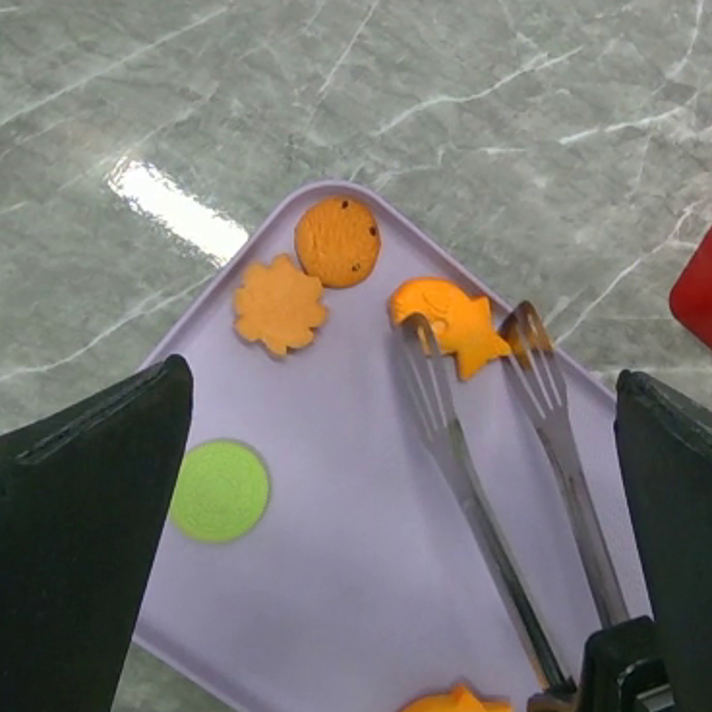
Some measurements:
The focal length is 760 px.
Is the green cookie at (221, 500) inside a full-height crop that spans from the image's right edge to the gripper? No
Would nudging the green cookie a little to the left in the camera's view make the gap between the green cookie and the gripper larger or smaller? Larger
